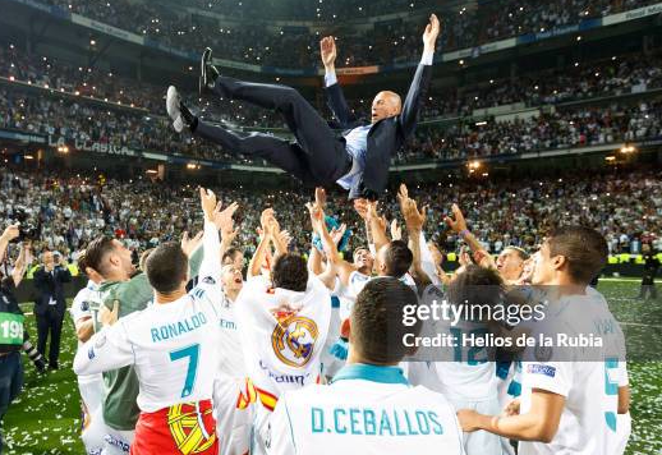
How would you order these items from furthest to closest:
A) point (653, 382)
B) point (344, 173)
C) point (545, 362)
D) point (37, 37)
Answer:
point (37, 37) → point (653, 382) → point (344, 173) → point (545, 362)

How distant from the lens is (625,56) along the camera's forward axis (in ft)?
106

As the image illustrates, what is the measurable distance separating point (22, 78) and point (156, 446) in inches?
1308

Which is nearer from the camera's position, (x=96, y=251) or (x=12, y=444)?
(x=96, y=251)

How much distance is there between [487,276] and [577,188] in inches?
1175

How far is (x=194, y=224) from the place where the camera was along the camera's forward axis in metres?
29.7

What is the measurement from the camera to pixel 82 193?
2709 cm

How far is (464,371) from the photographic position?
11.9 ft

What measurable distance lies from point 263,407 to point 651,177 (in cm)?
3160

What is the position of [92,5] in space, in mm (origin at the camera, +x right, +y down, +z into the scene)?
(-16944, -15749, 32066)

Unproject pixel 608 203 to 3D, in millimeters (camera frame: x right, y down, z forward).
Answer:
(16042, -1356, 26862)

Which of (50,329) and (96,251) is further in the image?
(50,329)

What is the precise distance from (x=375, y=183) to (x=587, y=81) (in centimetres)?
3411

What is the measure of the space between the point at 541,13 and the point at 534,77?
14.4 ft

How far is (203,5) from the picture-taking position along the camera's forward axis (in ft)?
133

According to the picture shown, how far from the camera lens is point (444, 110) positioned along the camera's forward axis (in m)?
37.7

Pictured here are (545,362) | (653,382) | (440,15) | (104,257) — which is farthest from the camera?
(440,15)

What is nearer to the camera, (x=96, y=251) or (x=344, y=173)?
(x=96, y=251)

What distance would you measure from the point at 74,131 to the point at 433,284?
31.0m

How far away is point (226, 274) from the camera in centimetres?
451

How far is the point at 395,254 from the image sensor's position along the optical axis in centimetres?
372

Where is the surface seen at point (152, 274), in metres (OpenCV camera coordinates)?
(-1.02, 0.27, 2.58)

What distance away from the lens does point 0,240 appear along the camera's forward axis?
159 inches
